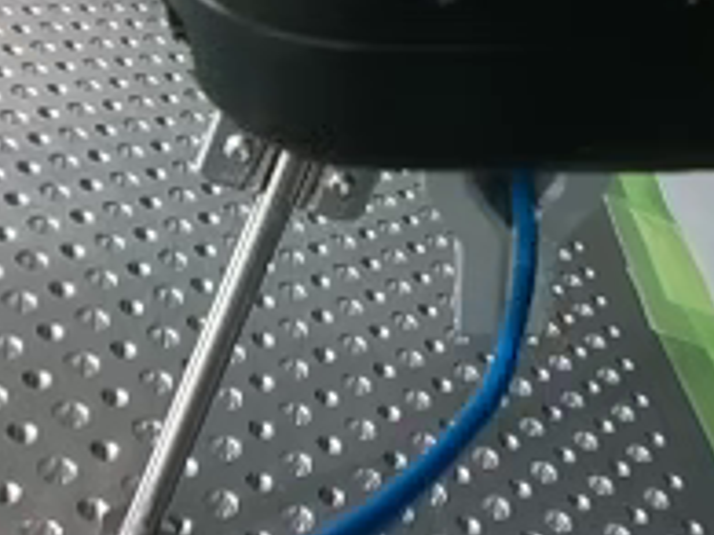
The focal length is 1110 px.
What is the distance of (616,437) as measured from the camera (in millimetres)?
368

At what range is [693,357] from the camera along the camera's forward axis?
0.43 meters

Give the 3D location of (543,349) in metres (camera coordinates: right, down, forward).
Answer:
(0.067, 0.030, 0.396)

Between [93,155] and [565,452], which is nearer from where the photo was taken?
[565,452]

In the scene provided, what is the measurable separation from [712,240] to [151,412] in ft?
1.12

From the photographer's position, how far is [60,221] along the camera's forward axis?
354mm

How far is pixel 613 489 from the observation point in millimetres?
344

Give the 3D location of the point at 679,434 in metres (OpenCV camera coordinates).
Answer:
(0.112, 0.058, 0.384)

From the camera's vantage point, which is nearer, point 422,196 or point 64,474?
point 64,474

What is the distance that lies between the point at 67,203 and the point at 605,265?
0.746ft

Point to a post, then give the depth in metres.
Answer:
(210, 368), 0.228 metres

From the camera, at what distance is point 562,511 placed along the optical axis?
0.33 m

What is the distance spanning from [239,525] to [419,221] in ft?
0.63

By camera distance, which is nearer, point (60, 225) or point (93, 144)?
point (60, 225)

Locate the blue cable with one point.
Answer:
(466, 415)

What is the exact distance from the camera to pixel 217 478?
287 mm

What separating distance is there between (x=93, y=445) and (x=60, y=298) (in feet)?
0.19

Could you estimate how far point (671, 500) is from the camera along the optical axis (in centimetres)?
35.1

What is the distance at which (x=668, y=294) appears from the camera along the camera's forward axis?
46.9cm
